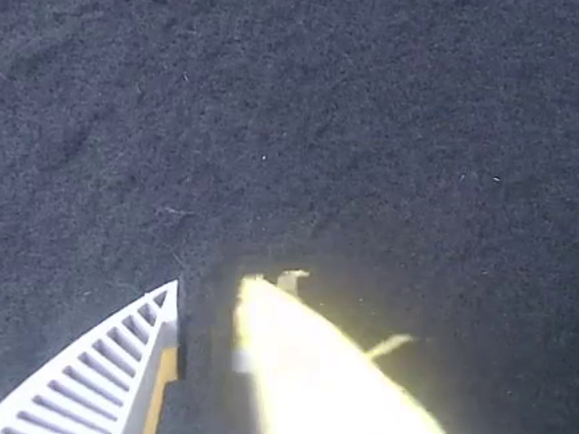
- the point at 154,27 depth from viewpoint (millimetres): 204
- the point at 351,246 distance from the point at 221,61 (millimetres): 76
- depth reading for the point at 221,61 (millimetres): 201
- measured depth of the point at 100,426 (millimetres): 87
- the point at 145,134 z distance from camera (millimetres): 187
- camera depth of the point at 490,297 (millimetres): 178
- estimated depth of the point at 351,246 (millimetres): 180
- estimated depth of the point at 405,161 (millimetres): 193
